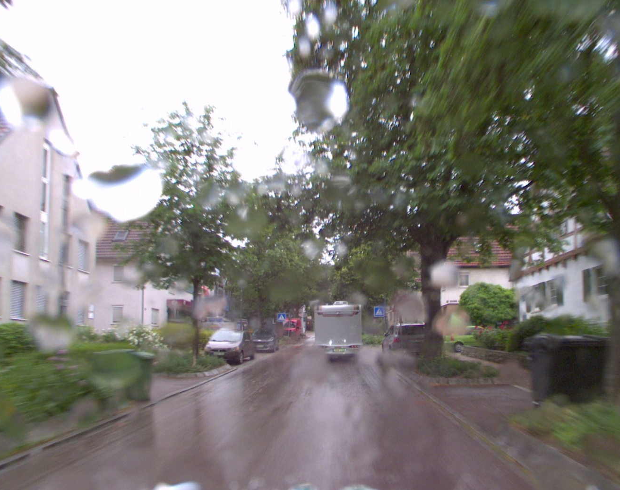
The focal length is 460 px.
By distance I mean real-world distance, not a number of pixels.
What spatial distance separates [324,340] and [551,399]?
1450 centimetres

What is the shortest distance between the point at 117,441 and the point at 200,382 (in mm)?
4830

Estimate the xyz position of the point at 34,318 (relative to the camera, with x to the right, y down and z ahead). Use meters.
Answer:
(-11.85, 3.23, 19.96)

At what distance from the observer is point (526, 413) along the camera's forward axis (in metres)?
5.66

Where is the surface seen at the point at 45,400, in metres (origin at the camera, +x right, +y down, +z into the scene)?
(-4.07, 2.37, 6.90)

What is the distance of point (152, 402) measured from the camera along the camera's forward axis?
9.71 meters

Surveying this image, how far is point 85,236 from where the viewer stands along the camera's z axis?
24566 millimetres

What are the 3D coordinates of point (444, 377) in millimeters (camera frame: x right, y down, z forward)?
(3620, 3510, 11719)

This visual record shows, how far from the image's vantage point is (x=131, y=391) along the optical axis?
9881 mm

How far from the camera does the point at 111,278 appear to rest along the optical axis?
99.0 feet

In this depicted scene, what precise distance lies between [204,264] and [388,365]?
325 inches

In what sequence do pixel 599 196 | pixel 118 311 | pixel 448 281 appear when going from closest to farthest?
pixel 599 196 < pixel 118 311 < pixel 448 281

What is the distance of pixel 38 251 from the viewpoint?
818 inches

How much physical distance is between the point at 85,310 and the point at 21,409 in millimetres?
19214

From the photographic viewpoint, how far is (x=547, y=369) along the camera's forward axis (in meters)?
7.06

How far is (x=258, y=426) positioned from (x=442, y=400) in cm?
418

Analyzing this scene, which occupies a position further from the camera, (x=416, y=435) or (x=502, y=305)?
(x=502, y=305)

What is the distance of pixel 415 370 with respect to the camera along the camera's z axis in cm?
1384

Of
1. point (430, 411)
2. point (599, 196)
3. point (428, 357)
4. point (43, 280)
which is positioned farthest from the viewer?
point (43, 280)

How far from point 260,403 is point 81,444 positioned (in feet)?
11.1

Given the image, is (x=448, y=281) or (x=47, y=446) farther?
(x=448, y=281)

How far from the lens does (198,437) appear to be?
20.4 ft
